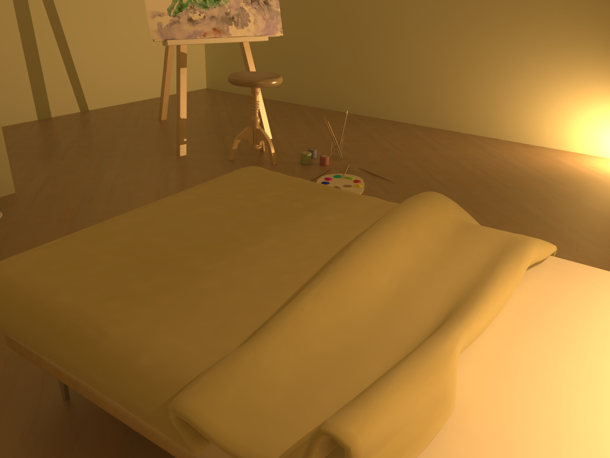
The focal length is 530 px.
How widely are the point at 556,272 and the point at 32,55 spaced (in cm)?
420

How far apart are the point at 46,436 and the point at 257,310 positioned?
0.70 m

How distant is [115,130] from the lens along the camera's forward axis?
4.12m

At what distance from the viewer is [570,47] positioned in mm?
3807

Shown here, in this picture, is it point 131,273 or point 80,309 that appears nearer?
point 80,309

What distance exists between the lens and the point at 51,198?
9.29 feet

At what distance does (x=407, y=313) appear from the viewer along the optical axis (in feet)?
3.95

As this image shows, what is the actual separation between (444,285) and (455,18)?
137 inches

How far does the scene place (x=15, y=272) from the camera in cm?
130

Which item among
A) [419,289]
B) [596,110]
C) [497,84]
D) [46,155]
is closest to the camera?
[419,289]

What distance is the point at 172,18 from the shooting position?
334cm

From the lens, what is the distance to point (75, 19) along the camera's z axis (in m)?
4.39

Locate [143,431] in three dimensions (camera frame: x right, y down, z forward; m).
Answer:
(-0.36, 0.44, 1.16)

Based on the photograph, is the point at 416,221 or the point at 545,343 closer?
the point at 545,343

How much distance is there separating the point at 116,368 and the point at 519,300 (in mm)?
967

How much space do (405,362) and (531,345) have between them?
426mm

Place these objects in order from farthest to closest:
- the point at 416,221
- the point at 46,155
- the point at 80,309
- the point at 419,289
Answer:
1. the point at 46,155
2. the point at 416,221
3. the point at 419,289
4. the point at 80,309

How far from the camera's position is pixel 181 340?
1.08 metres

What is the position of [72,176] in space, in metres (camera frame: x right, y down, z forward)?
(-1.39, -0.32, 3.16)

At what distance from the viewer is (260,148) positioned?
3.57m

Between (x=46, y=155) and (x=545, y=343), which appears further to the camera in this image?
(x=46, y=155)

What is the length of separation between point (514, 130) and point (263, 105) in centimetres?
201

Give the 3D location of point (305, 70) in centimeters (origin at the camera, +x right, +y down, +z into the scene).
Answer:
(1, -152, 509)
